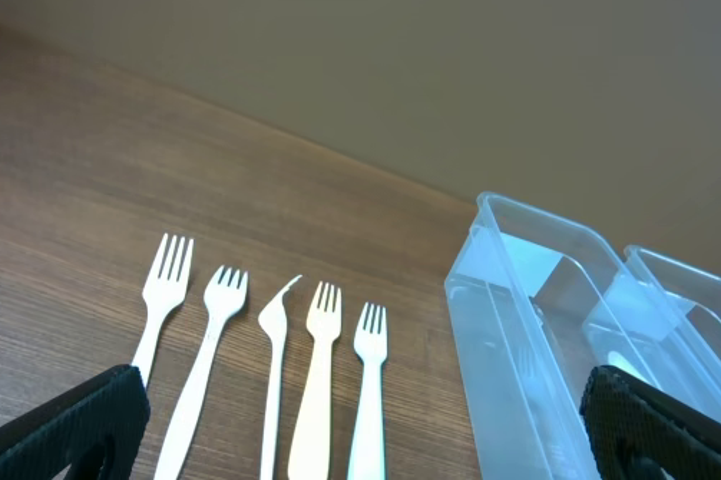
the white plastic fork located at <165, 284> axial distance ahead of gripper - 200 millimeters
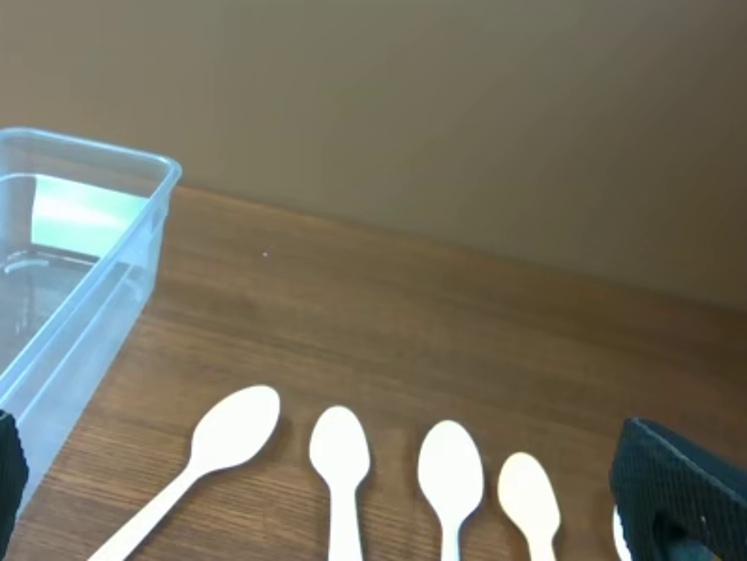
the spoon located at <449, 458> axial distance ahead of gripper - 187 millimeters
